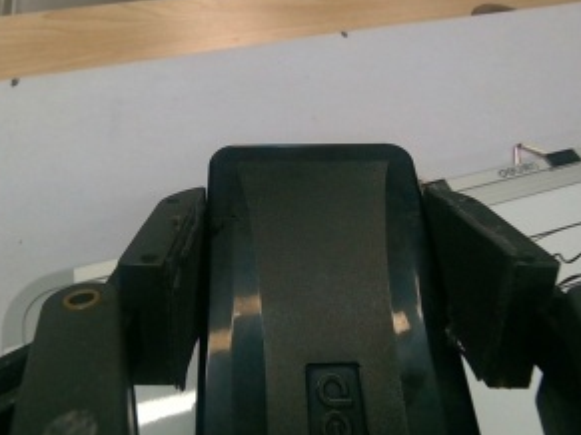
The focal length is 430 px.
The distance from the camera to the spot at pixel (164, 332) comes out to 7 cm.
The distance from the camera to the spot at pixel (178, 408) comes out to 14 cm.
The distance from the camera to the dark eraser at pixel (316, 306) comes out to 8 cm.
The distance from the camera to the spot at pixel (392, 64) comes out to 27 cm.
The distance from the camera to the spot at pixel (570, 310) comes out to 7 cm.
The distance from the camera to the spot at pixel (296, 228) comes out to 9 cm.
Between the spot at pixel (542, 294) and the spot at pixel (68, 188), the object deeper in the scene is the spot at pixel (68, 188).
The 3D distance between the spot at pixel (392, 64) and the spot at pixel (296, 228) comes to 21 cm.
